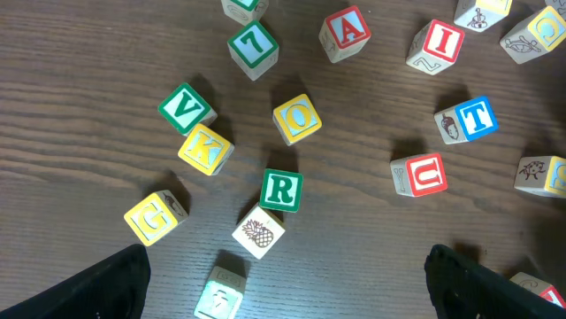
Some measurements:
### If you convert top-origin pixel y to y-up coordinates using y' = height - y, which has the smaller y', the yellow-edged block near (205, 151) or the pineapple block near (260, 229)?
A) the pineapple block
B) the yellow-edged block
A

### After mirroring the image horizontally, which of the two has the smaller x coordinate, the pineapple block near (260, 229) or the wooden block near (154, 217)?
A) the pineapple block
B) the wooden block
A

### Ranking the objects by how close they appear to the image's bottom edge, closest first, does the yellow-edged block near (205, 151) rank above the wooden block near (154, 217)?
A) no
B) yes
A

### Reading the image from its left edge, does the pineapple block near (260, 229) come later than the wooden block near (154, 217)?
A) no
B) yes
B

